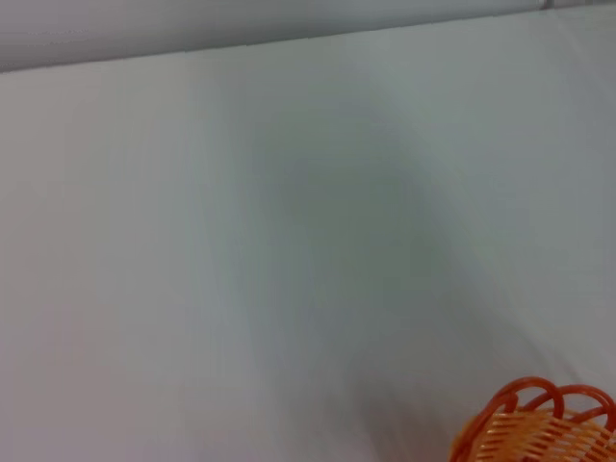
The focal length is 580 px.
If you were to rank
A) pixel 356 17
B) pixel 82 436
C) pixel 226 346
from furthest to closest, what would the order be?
pixel 356 17 → pixel 226 346 → pixel 82 436

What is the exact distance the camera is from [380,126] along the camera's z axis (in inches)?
13.52

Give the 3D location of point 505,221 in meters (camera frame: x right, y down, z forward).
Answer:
(0.117, -0.007, 0.337)

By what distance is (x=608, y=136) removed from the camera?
1.319 ft

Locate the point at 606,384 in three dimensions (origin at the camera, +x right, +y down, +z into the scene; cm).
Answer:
(15.8, 7.8, 30.6)

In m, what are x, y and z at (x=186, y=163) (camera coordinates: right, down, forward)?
(-0.057, -0.035, 0.293)

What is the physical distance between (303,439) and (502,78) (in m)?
0.28

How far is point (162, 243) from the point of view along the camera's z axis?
0.27 metres

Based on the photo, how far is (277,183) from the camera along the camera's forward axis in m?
0.30

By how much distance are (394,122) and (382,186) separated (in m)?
0.05

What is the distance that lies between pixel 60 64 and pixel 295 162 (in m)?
0.13

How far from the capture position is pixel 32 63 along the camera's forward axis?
303 millimetres

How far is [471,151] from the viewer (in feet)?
1.17

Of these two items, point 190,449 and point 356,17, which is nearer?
point 190,449

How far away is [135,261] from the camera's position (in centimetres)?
26.1

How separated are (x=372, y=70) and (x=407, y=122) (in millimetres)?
41

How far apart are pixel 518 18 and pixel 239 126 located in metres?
0.25

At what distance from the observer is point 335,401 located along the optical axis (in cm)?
25.8

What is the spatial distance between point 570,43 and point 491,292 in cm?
23.6

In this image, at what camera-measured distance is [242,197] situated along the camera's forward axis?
0.29 m

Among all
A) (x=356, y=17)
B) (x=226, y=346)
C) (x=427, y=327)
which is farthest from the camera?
(x=356, y=17)

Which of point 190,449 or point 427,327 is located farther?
point 427,327

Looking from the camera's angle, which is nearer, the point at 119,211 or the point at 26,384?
the point at 26,384
